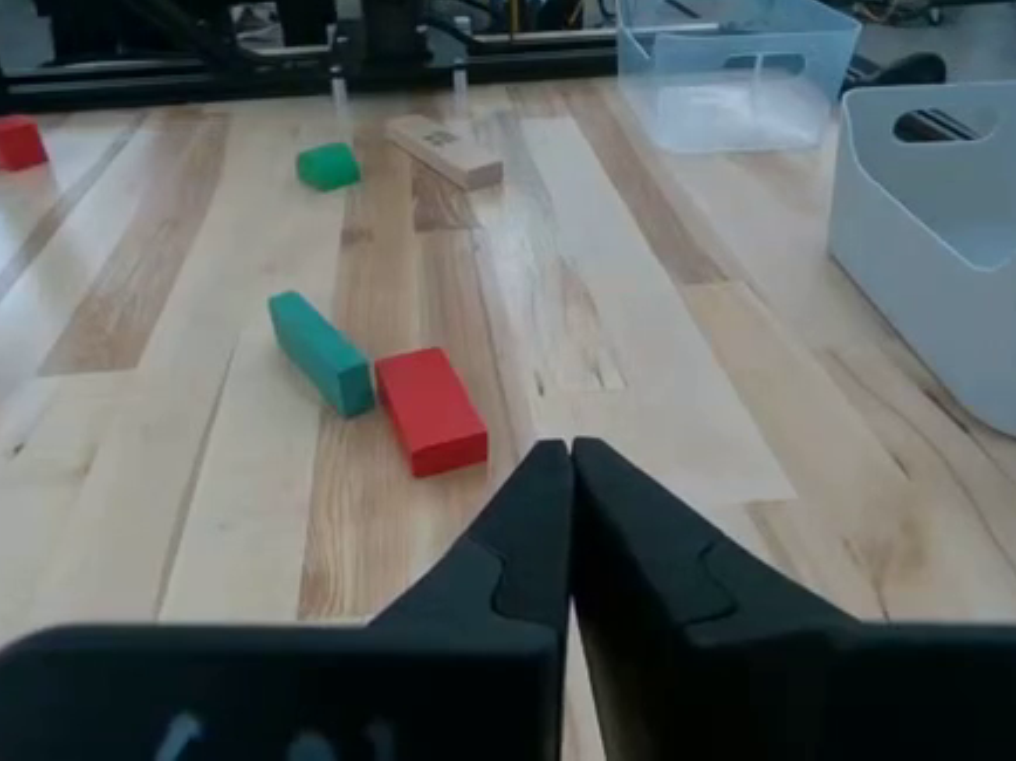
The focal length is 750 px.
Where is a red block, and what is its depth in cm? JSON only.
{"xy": [422, 394], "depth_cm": 30.5}
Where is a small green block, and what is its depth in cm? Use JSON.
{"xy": [328, 172], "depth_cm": 50.7}
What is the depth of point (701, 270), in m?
0.41
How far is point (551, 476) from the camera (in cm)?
8.9
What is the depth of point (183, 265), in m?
0.43
